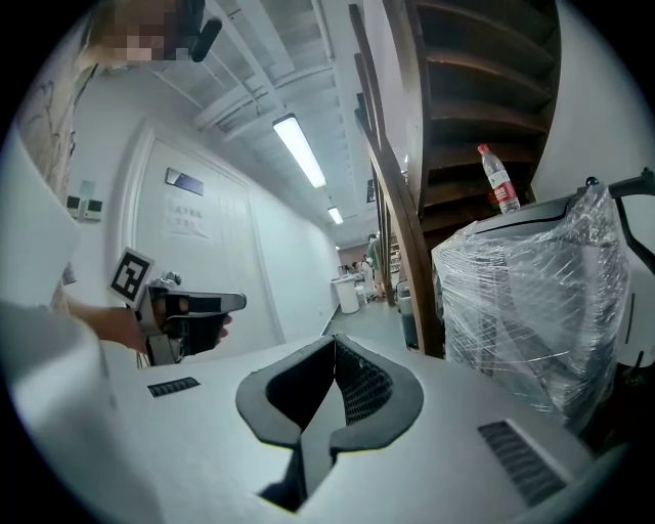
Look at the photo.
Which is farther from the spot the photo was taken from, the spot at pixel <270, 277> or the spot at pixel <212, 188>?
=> The spot at pixel <270, 277>.
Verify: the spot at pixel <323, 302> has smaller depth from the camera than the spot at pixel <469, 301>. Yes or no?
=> No.
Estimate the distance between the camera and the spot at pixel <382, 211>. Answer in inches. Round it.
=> 68 inches.
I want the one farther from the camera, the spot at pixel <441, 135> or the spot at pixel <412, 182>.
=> The spot at pixel <412, 182>.
